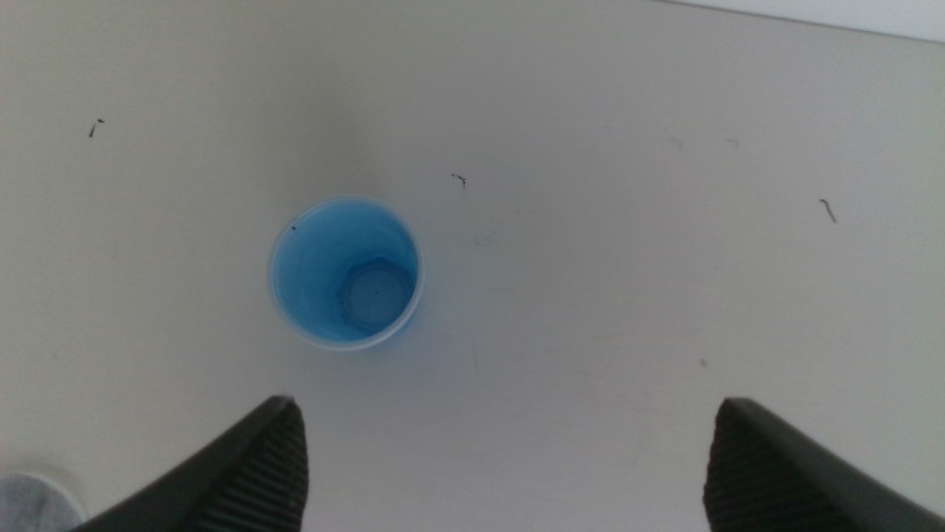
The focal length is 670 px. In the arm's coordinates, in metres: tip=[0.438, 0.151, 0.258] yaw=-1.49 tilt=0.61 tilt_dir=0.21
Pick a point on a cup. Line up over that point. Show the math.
Cup: pixel (346, 274)
Where the gripper would land: (528, 439)
Offset right in the image ≈ -0.101 m
Offset up in the image ≈ 0.089 m
Image right, in the arm's axes = (cos(yaw), sin(yaw)) = (cos(-1.49), sin(-1.49)) = (0.081, -0.997)
Image up, in the arm's axes = (-sin(yaw), cos(yaw)) = (0.997, 0.081)
Move = offset right · image right + offset up · image up = -0.101 · (0.081, -0.997) + 0.089 · (0.997, 0.081) = (0.081, 0.108) m
Goal = tip + move = (0.438, 0.151) + (0.081, 0.108) = (0.519, 0.259) m
Distance to move = √(0.081² + 0.108²) = 0.135 m
Lined up already (within 0.02 m)? 0.135 ≥ 0.02, so no
